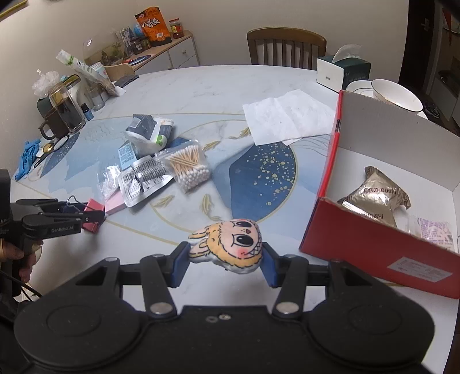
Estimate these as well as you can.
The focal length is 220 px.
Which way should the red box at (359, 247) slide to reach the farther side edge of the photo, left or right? Left
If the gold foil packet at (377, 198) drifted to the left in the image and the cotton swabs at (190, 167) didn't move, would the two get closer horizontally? Yes
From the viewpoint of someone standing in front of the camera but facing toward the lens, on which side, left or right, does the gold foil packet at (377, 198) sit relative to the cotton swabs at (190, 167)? Left
